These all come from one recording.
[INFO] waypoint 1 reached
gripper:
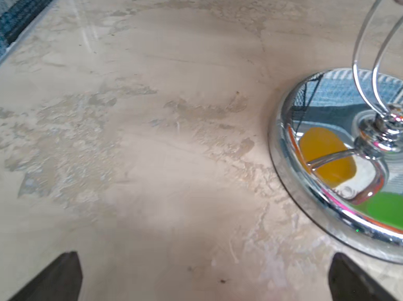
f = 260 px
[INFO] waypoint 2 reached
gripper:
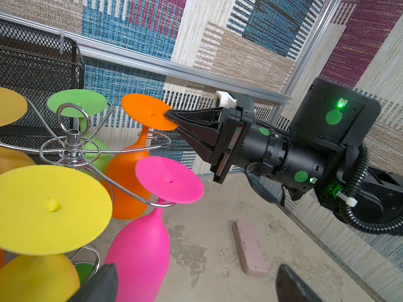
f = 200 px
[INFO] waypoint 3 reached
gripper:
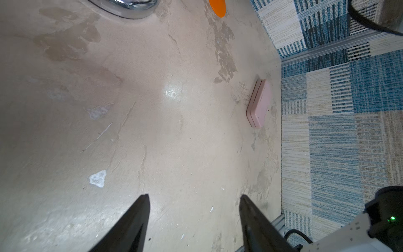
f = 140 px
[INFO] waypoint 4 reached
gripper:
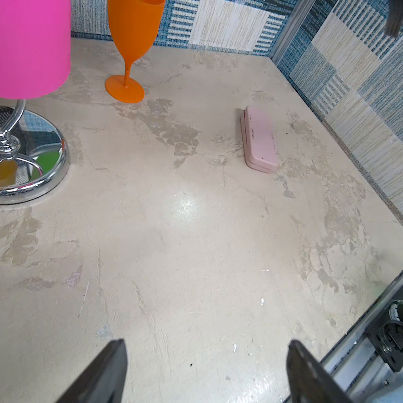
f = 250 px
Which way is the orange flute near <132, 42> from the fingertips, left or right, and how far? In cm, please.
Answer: Left by 11.4 cm
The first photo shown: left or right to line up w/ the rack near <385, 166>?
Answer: Right
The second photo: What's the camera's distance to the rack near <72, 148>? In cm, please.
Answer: Around 20.8 cm
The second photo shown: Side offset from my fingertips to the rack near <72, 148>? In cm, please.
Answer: Left by 12.7 cm
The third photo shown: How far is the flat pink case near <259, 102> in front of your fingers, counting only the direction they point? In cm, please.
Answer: Around 34.5 cm
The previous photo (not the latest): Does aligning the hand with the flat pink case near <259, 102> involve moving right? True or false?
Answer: True
